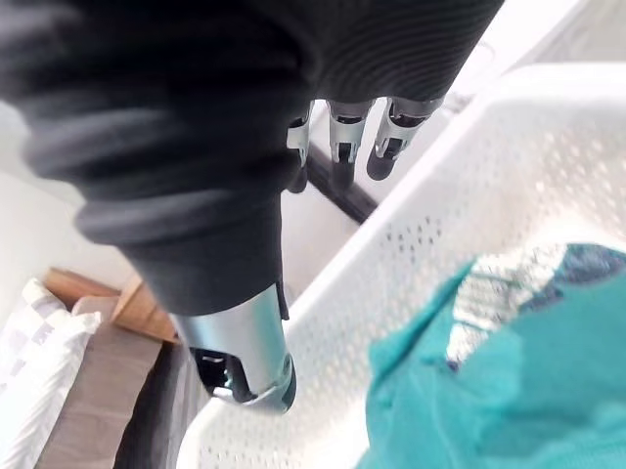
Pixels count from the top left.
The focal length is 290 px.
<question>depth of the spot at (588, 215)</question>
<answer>Approximately 22 centimetres.</answer>
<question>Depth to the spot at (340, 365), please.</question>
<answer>The spot at (340, 365) sits about 26 centimetres away.</answer>
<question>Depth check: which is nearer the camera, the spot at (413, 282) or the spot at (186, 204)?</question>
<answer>The spot at (186, 204) sits closer.</answer>
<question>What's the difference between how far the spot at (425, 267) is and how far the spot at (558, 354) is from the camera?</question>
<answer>I'd say 10 centimetres.</answer>
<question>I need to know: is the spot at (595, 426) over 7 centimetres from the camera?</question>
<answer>yes</answer>
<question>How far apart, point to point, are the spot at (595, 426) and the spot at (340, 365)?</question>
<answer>That's roughly 17 centimetres.</answer>
